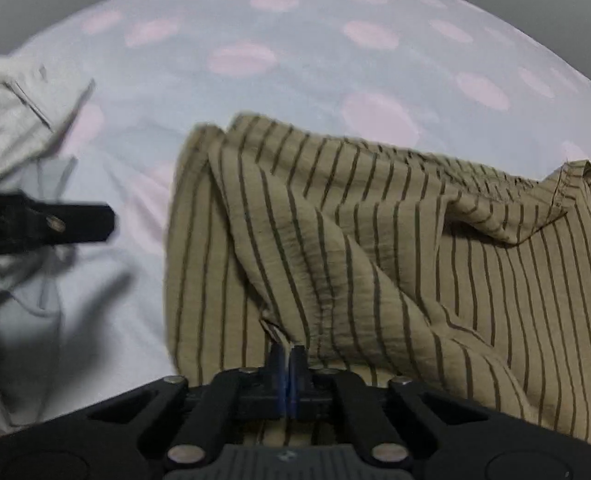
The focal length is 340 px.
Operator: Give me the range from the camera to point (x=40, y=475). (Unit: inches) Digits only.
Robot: 1.4
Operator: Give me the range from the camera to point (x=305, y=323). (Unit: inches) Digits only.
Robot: 5.9
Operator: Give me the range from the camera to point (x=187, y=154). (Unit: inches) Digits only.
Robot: 7.6
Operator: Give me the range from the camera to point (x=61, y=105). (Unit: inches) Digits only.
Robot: 8.1
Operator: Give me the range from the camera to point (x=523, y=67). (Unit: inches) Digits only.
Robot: 16.6
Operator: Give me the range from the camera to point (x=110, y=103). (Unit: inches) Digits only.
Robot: 10.0
